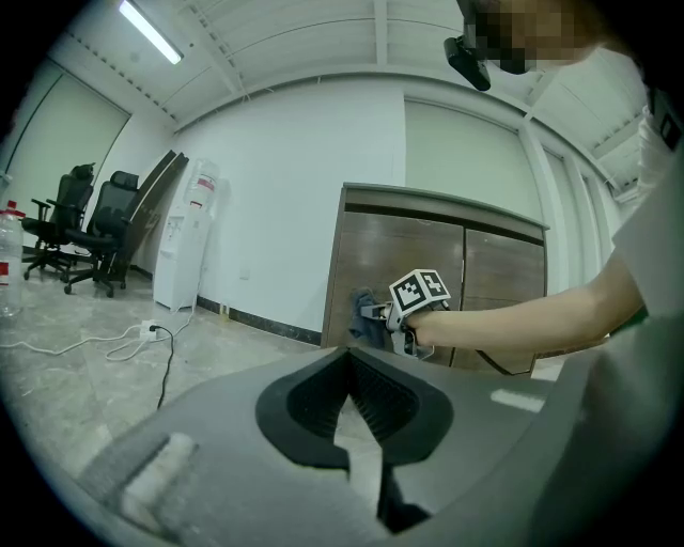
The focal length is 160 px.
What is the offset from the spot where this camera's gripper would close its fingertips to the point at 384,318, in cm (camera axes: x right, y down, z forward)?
(7.8, 4.6, 21.4)

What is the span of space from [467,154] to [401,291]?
1.694 m

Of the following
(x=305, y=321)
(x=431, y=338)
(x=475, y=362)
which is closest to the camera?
(x=431, y=338)

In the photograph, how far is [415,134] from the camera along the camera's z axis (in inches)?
44.91

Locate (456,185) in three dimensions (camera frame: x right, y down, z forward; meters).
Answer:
(0.934, -0.712, 1.065)

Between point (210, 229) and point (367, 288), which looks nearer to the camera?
point (367, 288)

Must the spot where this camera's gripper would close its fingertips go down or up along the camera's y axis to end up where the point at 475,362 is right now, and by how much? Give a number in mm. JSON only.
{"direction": "down", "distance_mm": 215}

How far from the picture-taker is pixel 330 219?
1014 mm

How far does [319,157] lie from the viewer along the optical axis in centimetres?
106.7

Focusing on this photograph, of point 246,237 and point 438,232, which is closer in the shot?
point 438,232

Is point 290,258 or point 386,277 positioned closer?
point 386,277

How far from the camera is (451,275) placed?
0.392 meters

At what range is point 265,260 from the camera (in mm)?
1057

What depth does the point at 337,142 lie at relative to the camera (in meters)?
1.060

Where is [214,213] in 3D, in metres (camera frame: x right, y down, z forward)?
(-1.157, -0.527, 1.167)

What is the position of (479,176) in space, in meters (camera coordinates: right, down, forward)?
(1.186, -0.830, 1.026)

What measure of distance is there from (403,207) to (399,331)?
0.332 metres

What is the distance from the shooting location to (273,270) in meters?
1.043

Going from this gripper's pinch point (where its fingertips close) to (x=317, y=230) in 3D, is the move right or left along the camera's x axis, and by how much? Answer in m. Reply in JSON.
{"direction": "left", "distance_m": 0.173}

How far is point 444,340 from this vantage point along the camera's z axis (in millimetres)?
239

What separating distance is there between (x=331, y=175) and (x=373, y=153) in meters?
0.360

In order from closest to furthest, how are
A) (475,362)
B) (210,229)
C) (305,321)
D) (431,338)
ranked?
1. (431,338)
2. (475,362)
3. (305,321)
4. (210,229)

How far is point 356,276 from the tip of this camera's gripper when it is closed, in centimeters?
31.8

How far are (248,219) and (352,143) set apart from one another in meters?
0.993

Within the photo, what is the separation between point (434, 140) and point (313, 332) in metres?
1.896

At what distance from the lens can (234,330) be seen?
2.980ft

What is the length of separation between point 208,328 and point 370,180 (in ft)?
4.760
